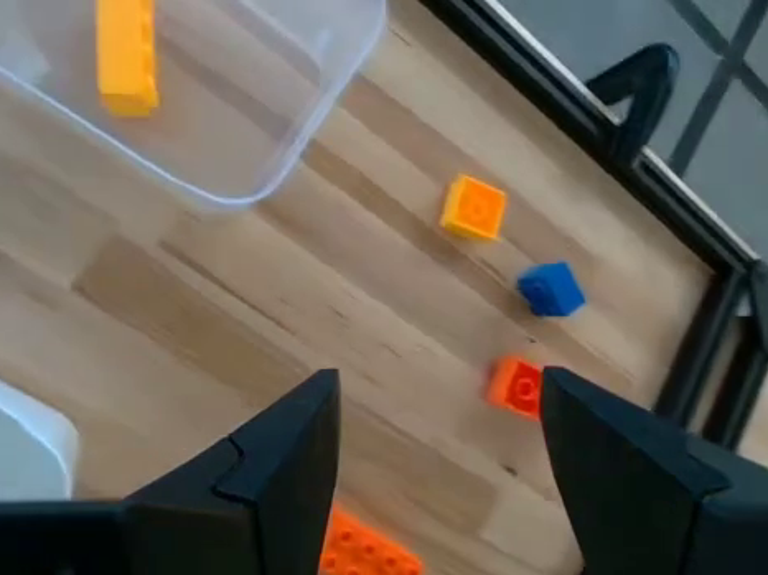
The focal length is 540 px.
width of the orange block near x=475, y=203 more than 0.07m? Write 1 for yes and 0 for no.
0
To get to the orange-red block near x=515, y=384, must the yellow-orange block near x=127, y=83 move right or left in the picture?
right
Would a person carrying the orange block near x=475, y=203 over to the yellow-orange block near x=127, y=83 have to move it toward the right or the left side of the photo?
left
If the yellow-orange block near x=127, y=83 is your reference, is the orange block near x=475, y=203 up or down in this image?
down
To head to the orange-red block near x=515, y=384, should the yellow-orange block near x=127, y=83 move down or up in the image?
down
